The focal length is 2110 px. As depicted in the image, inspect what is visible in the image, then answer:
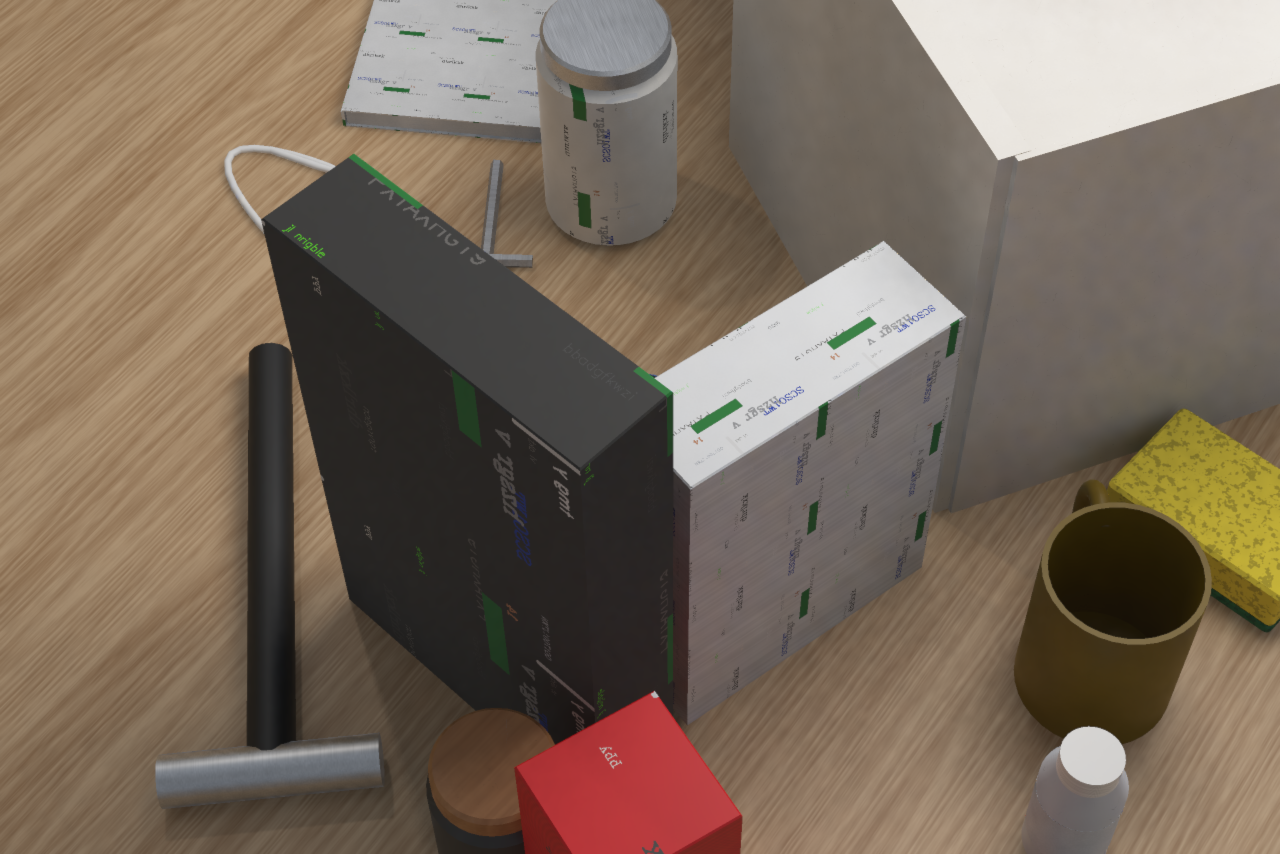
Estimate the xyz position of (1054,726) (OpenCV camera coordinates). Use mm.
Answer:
(211, 152, 1069)

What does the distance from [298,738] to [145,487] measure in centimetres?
18.7

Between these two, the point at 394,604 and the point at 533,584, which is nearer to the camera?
the point at 533,584

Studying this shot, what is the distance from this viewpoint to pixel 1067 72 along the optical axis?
3.164 ft

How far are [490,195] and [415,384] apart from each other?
0.437 meters

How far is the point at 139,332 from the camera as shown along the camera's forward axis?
48.76 inches

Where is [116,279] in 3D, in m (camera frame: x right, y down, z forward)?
(-0.314, -0.088, 1.263)

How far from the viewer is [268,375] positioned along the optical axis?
1.186m

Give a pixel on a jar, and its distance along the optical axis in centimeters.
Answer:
[481,781], 92.8 centimeters

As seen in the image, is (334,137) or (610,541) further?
(334,137)

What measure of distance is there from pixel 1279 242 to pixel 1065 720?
0.868 ft

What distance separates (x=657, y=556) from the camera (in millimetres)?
909

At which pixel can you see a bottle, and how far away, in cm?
(1077, 795), 97.3 cm

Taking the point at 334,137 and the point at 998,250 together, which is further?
the point at 334,137

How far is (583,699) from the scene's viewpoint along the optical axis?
958mm

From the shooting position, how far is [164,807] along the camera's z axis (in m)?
1.045

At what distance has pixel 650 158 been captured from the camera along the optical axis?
1218 mm

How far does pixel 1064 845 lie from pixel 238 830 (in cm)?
40.5

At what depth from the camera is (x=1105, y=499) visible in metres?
1.053
